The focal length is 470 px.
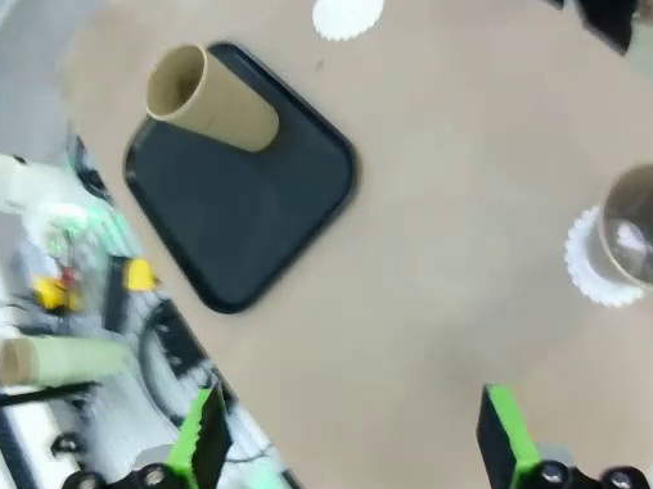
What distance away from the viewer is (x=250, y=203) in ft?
1.850

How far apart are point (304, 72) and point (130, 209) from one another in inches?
12.78

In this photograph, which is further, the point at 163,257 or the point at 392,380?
the point at 163,257

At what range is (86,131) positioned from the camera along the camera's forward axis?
2.462ft

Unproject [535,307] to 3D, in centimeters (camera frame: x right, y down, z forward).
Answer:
(20.1, 5.9, 41.5)

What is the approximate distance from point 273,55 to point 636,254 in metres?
0.497

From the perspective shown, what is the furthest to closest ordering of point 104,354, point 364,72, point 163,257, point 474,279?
point 104,354 > point 163,257 > point 364,72 > point 474,279

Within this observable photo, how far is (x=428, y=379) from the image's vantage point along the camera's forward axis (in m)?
0.452

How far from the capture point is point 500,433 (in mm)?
104

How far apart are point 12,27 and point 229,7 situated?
11.806 ft

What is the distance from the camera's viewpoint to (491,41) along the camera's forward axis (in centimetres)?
46.1

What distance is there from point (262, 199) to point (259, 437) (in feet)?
1.258

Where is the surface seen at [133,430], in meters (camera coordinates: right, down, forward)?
(-0.381, 0.357, 0.805)

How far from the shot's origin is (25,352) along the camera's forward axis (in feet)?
2.070

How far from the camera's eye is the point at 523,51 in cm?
44.4

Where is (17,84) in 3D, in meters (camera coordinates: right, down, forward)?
(-2.144, -1.132, 2.603)

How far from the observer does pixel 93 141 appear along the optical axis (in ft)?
2.408

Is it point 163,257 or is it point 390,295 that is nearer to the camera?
point 390,295

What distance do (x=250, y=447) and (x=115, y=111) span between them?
60.2cm

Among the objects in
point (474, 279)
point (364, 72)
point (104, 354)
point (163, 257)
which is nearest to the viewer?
point (474, 279)

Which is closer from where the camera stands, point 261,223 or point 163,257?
point 261,223

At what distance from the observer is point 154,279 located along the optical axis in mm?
796

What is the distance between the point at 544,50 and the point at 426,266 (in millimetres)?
269
